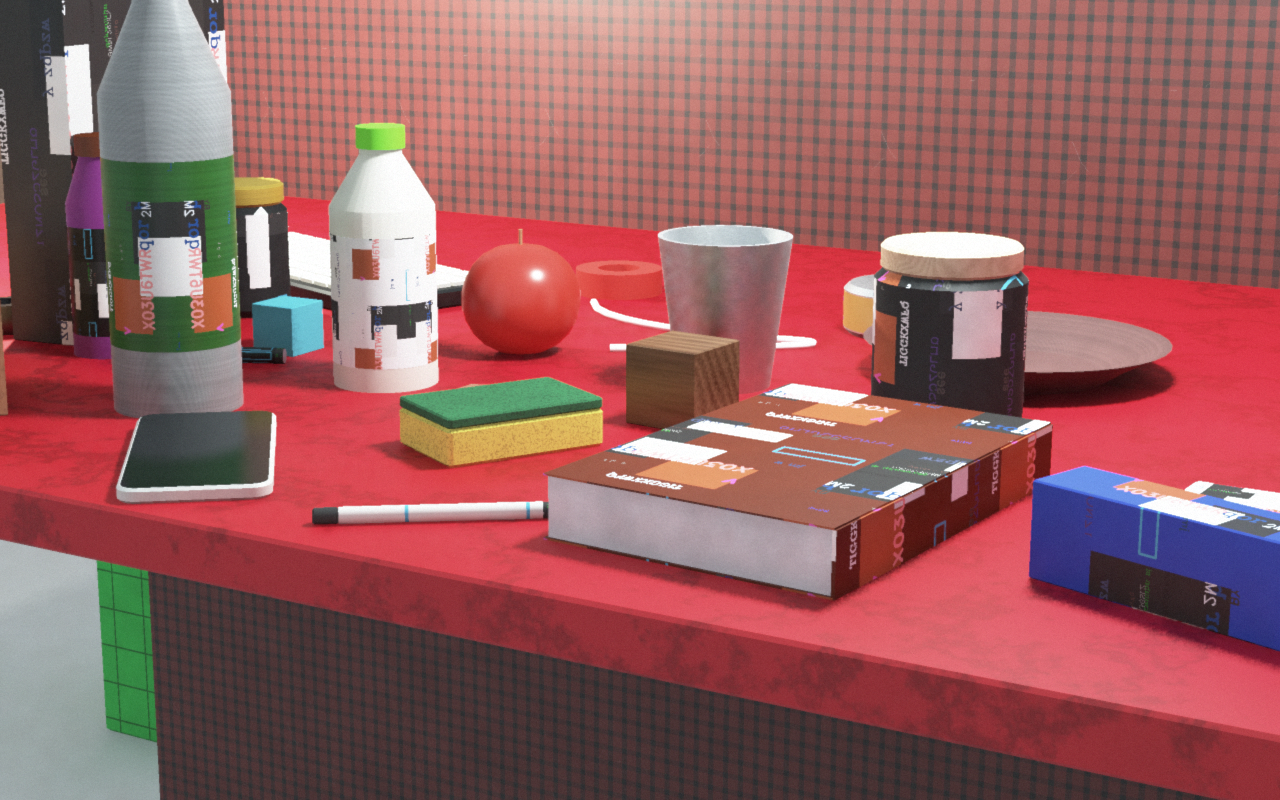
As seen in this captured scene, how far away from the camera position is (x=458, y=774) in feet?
7.153

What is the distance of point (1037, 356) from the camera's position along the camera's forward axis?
54.79 inches

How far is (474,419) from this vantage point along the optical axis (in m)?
1.131

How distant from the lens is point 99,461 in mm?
1143

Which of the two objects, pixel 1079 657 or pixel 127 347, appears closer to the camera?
pixel 1079 657

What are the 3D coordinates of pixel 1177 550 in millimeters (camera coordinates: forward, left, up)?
(890, -226, -63)

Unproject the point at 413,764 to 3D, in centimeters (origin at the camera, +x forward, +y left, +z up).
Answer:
(220.9, 23.6, -38.0)

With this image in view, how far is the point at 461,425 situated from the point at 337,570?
0.527 ft

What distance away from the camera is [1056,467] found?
113.7 centimetres

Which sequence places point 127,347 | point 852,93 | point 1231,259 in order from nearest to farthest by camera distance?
point 127,347, point 1231,259, point 852,93

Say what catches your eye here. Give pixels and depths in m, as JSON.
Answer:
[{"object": "sponge", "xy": [500, 421], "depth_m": 1.140}, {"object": "cup", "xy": [729, 289], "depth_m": 1.275}]

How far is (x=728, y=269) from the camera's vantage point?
127.0 cm

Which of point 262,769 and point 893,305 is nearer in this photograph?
point 893,305

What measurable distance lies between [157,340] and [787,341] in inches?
17.35

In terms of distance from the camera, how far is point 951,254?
3.836 ft

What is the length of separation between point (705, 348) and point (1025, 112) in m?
0.630

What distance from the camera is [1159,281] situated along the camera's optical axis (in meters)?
1.687

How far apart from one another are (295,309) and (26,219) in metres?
0.198
